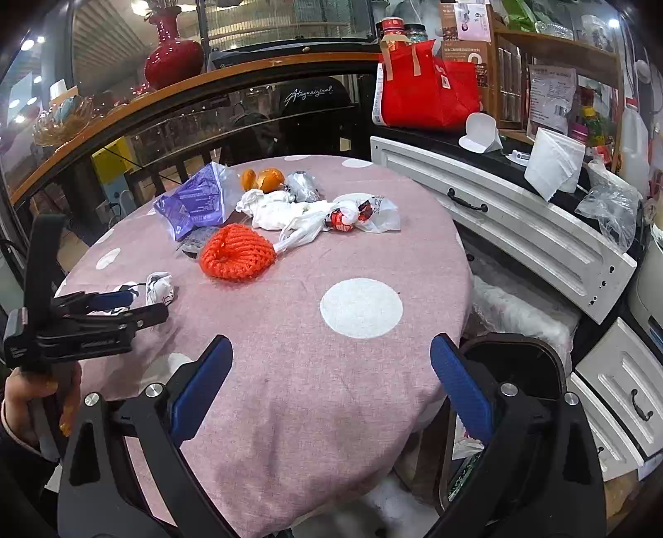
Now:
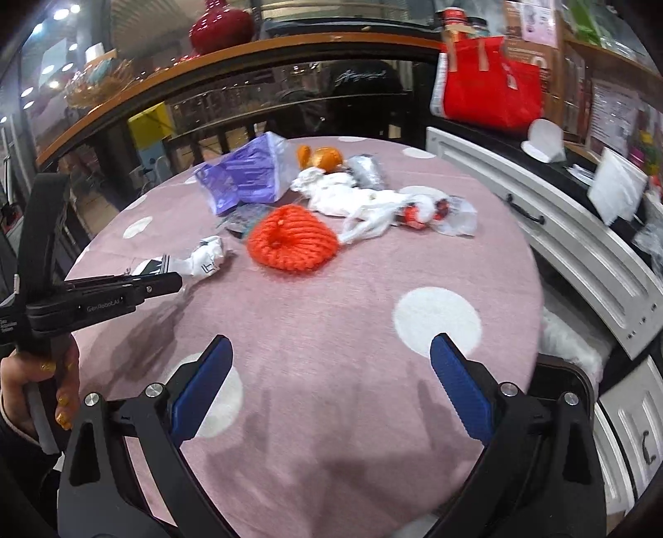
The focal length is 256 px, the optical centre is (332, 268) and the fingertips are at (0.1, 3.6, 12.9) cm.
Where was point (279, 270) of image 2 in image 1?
[226, 280]
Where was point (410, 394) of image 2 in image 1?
[337, 367]
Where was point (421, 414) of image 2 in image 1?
[348, 384]
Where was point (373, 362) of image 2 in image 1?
[304, 345]
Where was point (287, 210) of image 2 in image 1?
[230, 228]
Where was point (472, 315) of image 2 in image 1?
[394, 298]
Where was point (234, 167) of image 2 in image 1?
[186, 196]
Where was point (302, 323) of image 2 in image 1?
[246, 320]
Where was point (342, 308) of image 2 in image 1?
[278, 305]
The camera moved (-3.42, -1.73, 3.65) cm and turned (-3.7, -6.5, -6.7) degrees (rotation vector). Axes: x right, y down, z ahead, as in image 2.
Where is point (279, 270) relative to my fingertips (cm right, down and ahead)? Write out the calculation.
In image 1: (226, 280)
Lens distortion: too large to triangulate
Estimated depth ≈ 24.0 cm
Right of the camera = (x - centre x) * depth / focal length = (279 - 332) * 24.0 / 256 = -5.0 cm
Down from the camera = (y - centre y) * depth / focal length = (270 - 268) * 24.0 / 256 = 0.2 cm
Offset = (right, down, depth) - fingertips = (-5.0, 0.2, 24.0) - (0.1, 3.6, 12.9) = (-5.1, -3.4, 11.1) cm
Would the fingertips close on that exact spot? no
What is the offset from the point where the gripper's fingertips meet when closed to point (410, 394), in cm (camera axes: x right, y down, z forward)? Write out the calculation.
In image 1: (337, 367)
Lens distortion: too large to triangulate
Estimated depth ≈ 14.2 cm
Right of the camera ≈ 4.9 cm
Down from the camera ≈ 8.0 cm
Offset = (right, down, depth) - fingertips = (4.9, 8.0, 14.2) - (0.1, 3.6, 12.9) = (4.8, 4.4, 1.3) cm
Would the fingertips close on that exact spot? no
